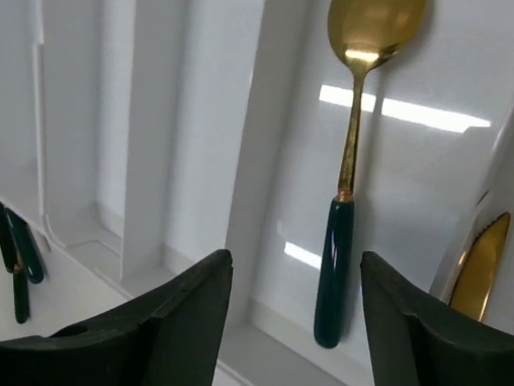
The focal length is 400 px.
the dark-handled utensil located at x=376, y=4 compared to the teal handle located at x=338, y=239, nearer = dark-handled utensil
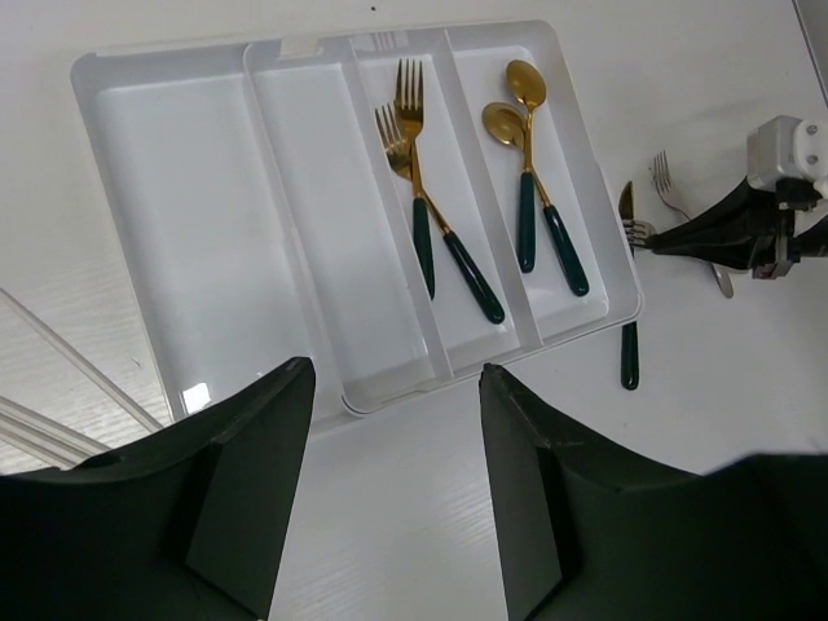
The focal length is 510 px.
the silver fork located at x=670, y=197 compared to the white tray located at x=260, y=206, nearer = white tray
